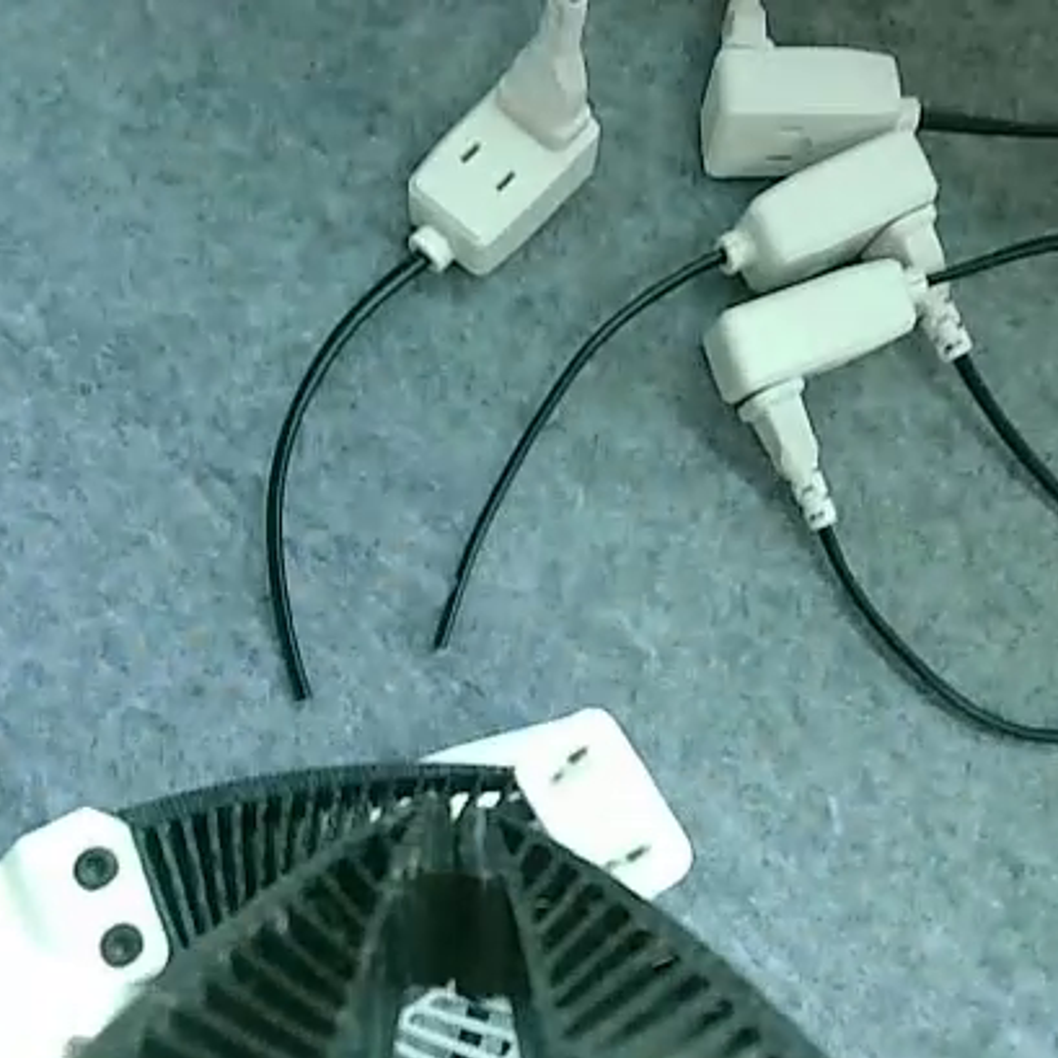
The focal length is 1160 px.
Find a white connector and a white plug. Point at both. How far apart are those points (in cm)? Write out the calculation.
White connector: at (513, 161), depth ≈ 30.2 cm
White plug: at (813, 221), depth ≈ 29.7 cm
Difference across the image ≈ 7.8 cm
Depth difference = 30.2 − 29.7 = 0.5 cm
Distance = √(difference across the image² + depth difference²) = √(7.8² + 0.5²) = 7.8 cm
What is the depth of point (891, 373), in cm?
32.1
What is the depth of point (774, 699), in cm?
30.3
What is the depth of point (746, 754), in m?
0.300
